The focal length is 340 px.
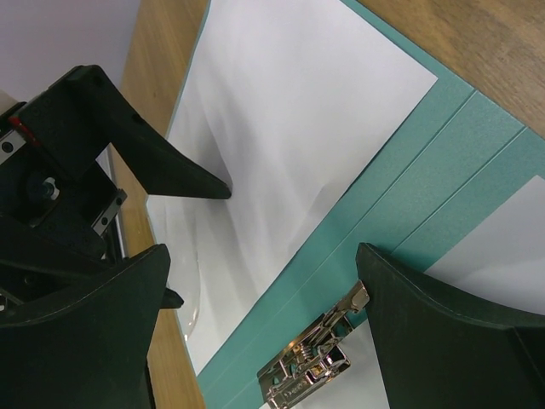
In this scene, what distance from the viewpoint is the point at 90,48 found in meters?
0.50

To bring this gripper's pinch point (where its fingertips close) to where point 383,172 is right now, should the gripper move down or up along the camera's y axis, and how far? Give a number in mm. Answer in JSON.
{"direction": "up", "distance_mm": 34}

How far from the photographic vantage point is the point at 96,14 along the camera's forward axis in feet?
1.53

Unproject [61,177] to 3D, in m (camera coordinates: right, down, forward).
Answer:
(-0.139, -0.019, 0.215)

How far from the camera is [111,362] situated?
9.6 centimetres

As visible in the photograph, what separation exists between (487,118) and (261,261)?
0.15m

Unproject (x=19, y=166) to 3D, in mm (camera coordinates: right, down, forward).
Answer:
(-152, -24, 196)

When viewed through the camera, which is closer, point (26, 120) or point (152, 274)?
point (152, 274)

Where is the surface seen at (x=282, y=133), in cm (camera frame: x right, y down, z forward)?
(0.4, -4.3, 19.8)

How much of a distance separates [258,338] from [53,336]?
0.547 feet

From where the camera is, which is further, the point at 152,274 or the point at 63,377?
the point at 152,274

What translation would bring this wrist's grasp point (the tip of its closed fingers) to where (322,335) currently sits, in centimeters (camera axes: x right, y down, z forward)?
(2.9, 4.3, 1.2)

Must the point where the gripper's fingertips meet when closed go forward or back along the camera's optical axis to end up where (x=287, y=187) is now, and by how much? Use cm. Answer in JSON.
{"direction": "forward", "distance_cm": 4.6}

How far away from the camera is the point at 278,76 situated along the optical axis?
0.656ft

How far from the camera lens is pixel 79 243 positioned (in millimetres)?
218

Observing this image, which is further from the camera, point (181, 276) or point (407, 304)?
point (181, 276)

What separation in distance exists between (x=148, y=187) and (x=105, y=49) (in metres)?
0.37

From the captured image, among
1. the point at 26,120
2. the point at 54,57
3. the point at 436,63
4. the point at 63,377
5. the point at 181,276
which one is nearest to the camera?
the point at 63,377

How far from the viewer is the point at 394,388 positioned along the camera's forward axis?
10.4cm

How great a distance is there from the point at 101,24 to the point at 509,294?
57.4cm

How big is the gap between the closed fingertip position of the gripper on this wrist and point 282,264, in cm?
5.4

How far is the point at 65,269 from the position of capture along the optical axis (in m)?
0.17

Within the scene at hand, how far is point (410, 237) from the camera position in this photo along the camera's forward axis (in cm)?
13.3

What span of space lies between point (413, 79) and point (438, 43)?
0.58 inches

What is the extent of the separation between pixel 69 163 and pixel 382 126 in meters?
0.19

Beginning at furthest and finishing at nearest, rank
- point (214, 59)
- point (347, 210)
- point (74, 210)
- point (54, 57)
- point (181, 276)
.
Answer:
point (54, 57) > point (181, 276) > point (214, 59) > point (74, 210) > point (347, 210)

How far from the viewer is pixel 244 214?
0.23 meters
